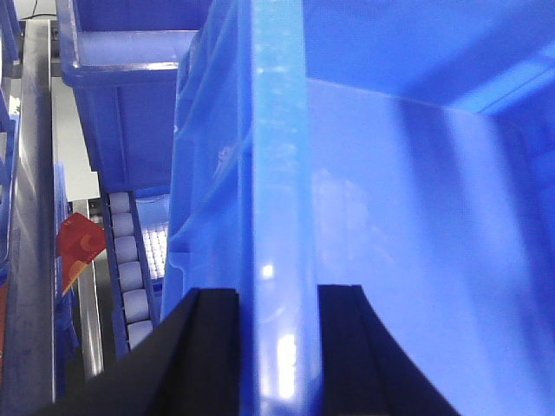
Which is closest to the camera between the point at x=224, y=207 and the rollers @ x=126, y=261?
The point at x=224, y=207

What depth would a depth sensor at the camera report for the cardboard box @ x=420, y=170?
Not visible

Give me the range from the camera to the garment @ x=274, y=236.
Garment not visible

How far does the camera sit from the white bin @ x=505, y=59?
Not in the image

